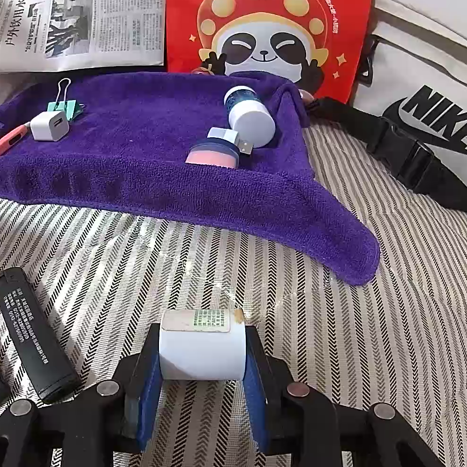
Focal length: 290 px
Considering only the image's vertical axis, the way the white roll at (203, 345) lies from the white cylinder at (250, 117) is down.
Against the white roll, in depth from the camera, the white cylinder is farther.
